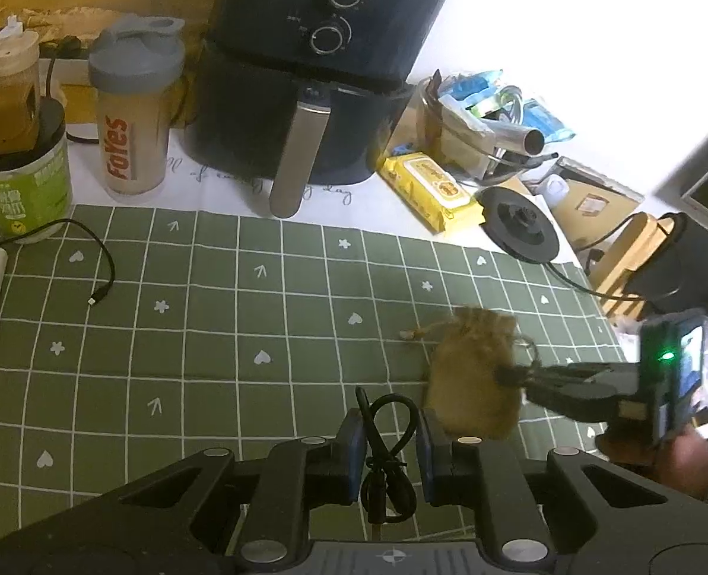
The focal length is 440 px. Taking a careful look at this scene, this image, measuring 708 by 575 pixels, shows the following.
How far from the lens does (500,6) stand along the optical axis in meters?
0.675

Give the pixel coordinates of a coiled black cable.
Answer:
(388, 457)

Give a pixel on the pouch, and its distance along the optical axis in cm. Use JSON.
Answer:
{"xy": [473, 380], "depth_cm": 41.0}

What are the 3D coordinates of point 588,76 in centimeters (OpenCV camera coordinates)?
(50.0, -47.6, 79.2)

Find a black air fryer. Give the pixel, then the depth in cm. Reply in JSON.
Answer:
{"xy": [319, 72], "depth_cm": 42.4}

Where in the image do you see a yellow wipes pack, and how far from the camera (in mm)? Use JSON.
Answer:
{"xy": [431, 190], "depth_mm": 562}

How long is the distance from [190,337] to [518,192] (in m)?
0.591

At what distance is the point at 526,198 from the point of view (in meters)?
0.709

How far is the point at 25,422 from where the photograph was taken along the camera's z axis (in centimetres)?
27.8

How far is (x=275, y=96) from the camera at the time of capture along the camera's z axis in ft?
1.373

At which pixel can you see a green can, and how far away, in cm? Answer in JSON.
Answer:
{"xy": [25, 173], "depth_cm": 30.3}

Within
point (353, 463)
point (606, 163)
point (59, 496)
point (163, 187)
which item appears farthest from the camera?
point (606, 163)

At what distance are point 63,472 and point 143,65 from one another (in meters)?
0.335

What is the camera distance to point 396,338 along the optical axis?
0.453 meters

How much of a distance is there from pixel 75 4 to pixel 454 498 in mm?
878

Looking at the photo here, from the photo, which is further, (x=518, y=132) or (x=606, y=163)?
(x=606, y=163)

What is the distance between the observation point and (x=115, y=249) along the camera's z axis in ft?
1.311

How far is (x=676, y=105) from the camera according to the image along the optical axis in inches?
32.35

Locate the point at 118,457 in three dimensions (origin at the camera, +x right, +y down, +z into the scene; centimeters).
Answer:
(-19.0, 13.0, 29.6)

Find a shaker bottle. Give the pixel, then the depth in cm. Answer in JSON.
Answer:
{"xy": [136, 107], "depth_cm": 34.0}

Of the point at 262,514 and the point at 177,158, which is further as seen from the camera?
the point at 177,158

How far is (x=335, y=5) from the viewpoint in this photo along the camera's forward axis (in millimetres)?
356

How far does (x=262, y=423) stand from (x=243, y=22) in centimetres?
38.8
